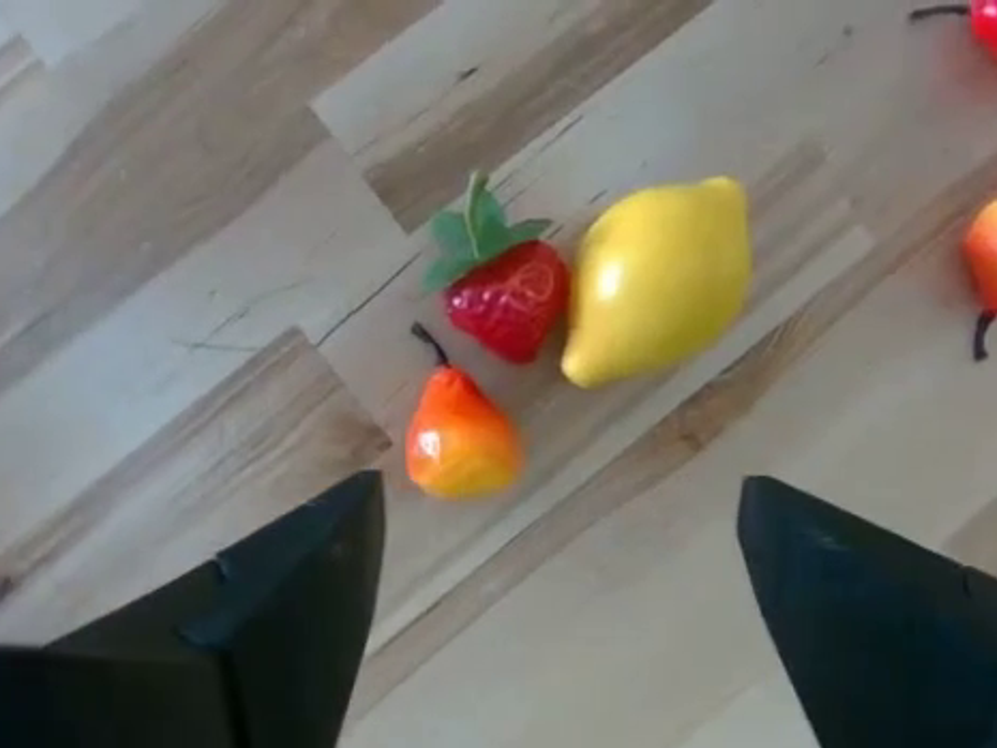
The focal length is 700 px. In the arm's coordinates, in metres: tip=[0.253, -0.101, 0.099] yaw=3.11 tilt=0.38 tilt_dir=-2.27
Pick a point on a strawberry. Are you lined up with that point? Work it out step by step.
Strawberry: pixel (507, 290)
Going straight down, the gripper lands at: (470, 451)
Error right in the image ≈ 0.008 m
Error up in the image ≈ 0.039 m
Image right, in the arm's axes = (cos(yaw), sin(yaw)) = (cos(3.11), sin(3.11)) = (-1.000, 0.032)
Image up, in the arm's axes = (-sin(yaw), cos(yaw)) = (-0.032, -1.000)
Move = error right × image right + error up × image up = 0.008 × (-1.000, 0.032) + 0.039 × (-0.032, -1.000) = (-0.009, -0.039) m
Goal = tip + move = (0.253, -0.101) + (-0.009, -0.039) = (0.244, -0.140) m
Length of the move = √((-0.009)² + (-0.039)²) = 0.040 m
Lined up (within 0.02 m)? 0.040 ≥ 0.02, so no
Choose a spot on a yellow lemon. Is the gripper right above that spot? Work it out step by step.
Yellow lemon: pixel (659, 273)
Going straight down, the gripper lands at: (470, 451)
Error right in the image ≈ 0.043 m
Error up in the image ≈ 0.043 m
Image right, in the arm's axes = (cos(yaw), sin(yaw)) = (cos(3.11), sin(3.11)) = (-1.000, 0.032)
Image up, in the arm's axes = (-sin(yaw), cos(yaw)) = (-0.032, -1.000)
Move = error right × image right + error up × image up = 0.043 × (-1.000, 0.032) + 0.043 × (-0.032, -1.000) = (-0.044, -0.042) m
Goal = tip + move = (0.253, -0.101) + (-0.044, -0.042) = (0.209, -0.143) m
Length of the move = √((-0.044)² + (-0.042)²) = 0.061 m
Lined up (within 0.02 m)? 0.061 ≥ 0.02, so no
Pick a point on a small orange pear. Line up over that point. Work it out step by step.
Small orange pear: pixel (457, 436)
Going straight down, the gripper lands at: (470, 451)
Error right in the image ≈ -0.003 m
Error up in the image ≈ 0.003 m
Image right, in the arm's axes = (cos(yaw), sin(yaw)) = (cos(3.11), sin(3.11)) = (-1.000, 0.032)
Image up, in the arm's axes = (-sin(yaw), cos(yaw)) = (-0.032, -1.000)
Move = error right × image right + error up × image up = -0.003 × (-1.000, 0.032) + 0.003 × (-0.032, -1.000) = (0.003, -0.003) m
Goal = tip + move = (0.253, -0.101) + (0.003, -0.003) = (0.256, -0.104) m
Length of the move = √(0.003² + (-0.003)²) = 0.004 m
Lined up before moving (within 0.02 m)? 0.004 < 0.02, so yes
